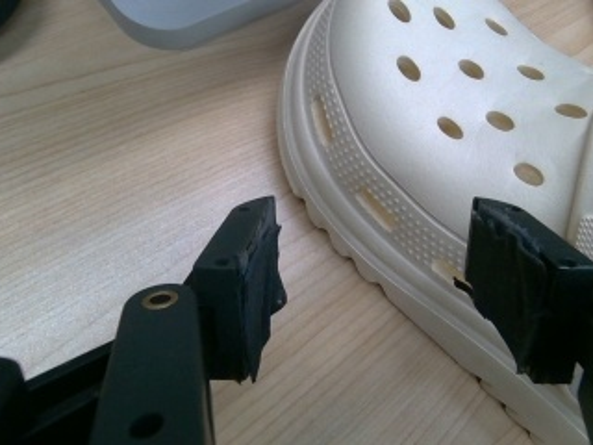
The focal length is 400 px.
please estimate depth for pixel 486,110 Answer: 12.5 cm
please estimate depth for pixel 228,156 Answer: 17.5 cm
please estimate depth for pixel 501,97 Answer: 12.6 cm
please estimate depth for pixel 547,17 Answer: 24.9 cm
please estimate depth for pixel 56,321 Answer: 14.4 cm
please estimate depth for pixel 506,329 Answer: 8.1 cm
